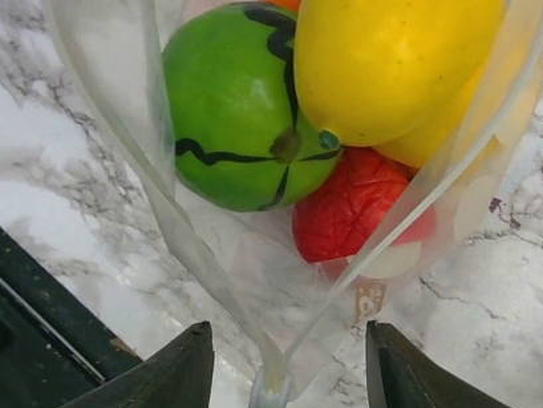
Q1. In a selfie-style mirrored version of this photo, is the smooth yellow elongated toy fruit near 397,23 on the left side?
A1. Yes

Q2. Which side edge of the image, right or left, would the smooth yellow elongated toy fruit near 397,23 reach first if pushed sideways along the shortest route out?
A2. Right

